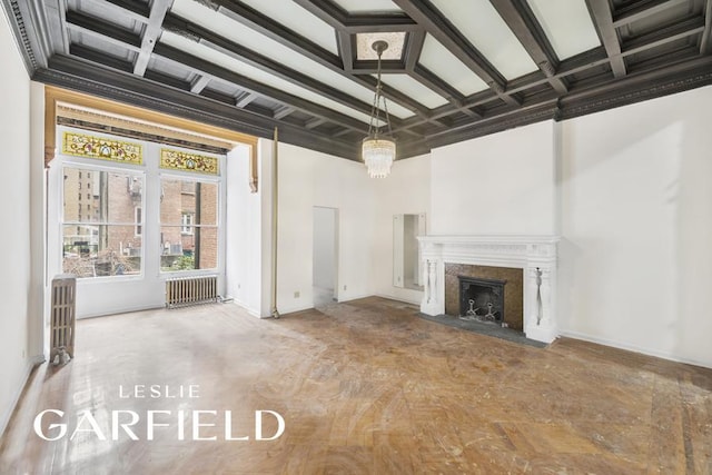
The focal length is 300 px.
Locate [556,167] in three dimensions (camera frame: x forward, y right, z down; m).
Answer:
(4.43, 2.97, -1.04)

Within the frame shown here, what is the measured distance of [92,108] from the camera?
388 cm

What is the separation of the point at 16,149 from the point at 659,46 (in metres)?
6.72

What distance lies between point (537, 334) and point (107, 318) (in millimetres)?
6957

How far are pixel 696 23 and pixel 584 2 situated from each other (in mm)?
1274

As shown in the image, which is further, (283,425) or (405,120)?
(405,120)

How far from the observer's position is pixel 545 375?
3236 mm

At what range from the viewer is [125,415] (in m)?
2.49

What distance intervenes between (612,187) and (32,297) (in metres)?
7.19

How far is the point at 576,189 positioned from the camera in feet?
14.1

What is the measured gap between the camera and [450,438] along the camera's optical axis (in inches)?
87.9

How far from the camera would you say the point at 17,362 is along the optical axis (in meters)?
2.76

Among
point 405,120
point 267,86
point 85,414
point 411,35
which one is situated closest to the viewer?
point 85,414

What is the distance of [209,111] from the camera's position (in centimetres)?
462

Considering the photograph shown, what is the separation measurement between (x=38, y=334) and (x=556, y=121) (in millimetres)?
7245

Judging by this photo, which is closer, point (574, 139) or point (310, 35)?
point (310, 35)

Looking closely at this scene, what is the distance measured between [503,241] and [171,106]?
5.32m

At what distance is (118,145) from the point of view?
5.57 metres

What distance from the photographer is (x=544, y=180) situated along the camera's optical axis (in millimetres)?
4434

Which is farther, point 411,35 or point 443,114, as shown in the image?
point 443,114

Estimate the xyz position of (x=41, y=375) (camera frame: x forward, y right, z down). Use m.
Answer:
(3.14, -3.29, 1.45)

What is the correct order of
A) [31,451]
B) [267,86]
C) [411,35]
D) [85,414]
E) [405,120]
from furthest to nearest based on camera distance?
1. [405,120]
2. [267,86]
3. [411,35]
4. [85,414]
5. [31,451]

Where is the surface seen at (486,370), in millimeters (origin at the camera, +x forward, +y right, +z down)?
(3352, 1463, 1494)
